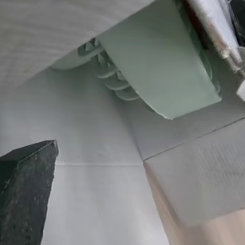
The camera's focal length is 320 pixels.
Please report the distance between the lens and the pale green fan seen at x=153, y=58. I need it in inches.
4.1
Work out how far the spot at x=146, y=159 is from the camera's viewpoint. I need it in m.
0.210
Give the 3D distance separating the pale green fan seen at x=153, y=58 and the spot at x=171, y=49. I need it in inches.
0.3
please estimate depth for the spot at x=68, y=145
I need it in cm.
14.3
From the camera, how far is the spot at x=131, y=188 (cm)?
18.2
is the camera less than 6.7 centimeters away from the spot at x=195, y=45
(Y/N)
N.
